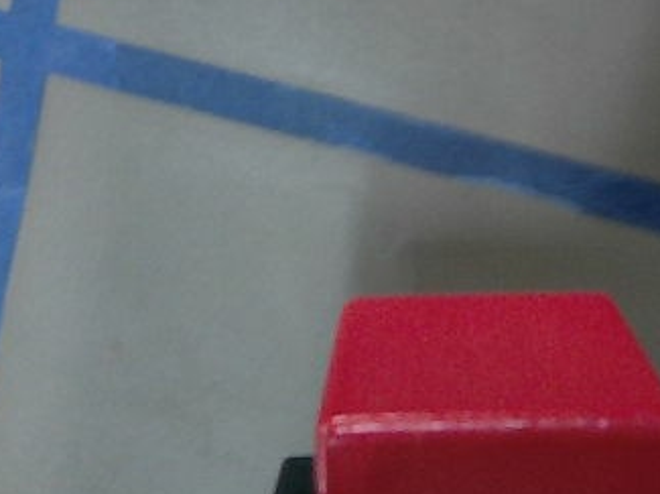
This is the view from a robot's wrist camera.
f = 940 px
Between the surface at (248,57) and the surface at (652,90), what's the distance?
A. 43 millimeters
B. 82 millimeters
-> B. 82 millimeters
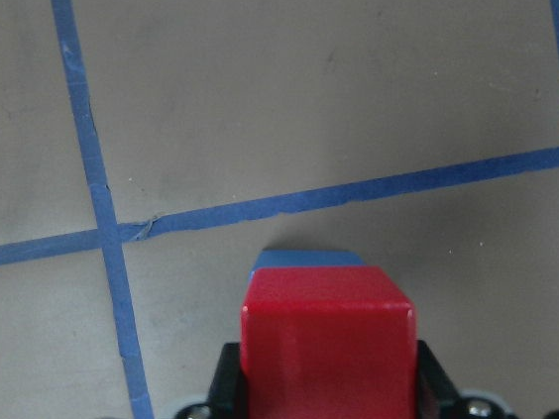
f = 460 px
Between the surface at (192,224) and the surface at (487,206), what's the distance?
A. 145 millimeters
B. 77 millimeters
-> A. 145 millimeters
